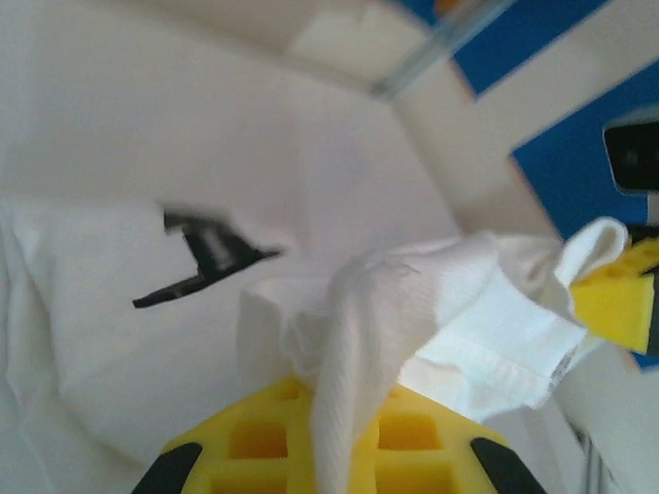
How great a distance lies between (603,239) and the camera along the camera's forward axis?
0.637 ft

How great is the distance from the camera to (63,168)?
9.99 inches

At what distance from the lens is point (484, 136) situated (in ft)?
2.346

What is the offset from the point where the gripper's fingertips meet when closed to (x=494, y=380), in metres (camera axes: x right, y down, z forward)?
(0.067, 0.021, 0.075)

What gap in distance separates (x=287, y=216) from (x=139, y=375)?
0.675 ft

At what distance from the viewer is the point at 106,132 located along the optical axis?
289 mm

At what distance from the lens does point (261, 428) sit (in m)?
0.072

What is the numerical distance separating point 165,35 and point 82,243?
0.828ft

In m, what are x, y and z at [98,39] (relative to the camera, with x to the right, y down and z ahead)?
(-0.188, -0.168, 0.324)

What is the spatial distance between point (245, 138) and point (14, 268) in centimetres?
23.9

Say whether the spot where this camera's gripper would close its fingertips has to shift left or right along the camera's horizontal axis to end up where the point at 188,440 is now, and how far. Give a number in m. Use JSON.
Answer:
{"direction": "left", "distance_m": 0.024}

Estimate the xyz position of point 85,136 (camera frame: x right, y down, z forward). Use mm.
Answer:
(-168, -76, 275)

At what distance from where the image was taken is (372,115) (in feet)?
2.208

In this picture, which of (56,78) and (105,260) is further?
(56,78)

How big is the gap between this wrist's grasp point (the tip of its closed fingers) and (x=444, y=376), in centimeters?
7.2

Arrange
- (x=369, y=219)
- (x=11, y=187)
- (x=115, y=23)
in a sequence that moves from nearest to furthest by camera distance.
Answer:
(x=11, y=187), (x=115, y=23), (x=369, y=219)

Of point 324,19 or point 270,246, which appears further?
point 324,19

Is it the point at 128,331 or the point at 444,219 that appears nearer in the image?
the point at 128,331

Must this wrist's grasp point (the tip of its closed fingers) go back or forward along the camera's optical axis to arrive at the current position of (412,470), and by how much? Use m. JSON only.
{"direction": "back", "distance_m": 0.034}

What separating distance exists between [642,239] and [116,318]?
291 millimetres

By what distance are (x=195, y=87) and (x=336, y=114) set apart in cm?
24.0

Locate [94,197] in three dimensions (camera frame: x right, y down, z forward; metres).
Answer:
(-0.152, -0.032, 0.259)

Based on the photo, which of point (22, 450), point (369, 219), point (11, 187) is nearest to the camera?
point (22, 450)

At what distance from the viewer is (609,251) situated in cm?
19.0

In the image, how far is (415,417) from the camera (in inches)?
2.82

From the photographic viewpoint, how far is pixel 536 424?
0.569 metres

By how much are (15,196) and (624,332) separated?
0.318 metres
